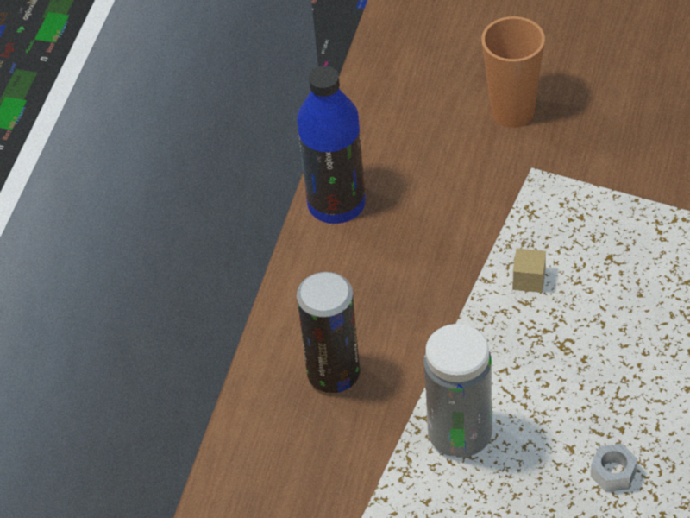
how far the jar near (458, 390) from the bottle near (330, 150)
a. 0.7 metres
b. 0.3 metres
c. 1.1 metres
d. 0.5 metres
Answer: b.
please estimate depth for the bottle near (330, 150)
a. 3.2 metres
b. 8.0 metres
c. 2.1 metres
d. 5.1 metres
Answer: c.
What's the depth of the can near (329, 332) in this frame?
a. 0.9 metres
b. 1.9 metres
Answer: b.
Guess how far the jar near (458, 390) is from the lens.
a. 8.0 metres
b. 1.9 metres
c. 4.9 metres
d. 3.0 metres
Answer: b.
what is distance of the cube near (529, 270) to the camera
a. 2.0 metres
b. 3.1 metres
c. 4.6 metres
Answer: a.
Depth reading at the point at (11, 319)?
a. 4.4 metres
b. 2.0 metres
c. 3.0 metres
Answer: b.
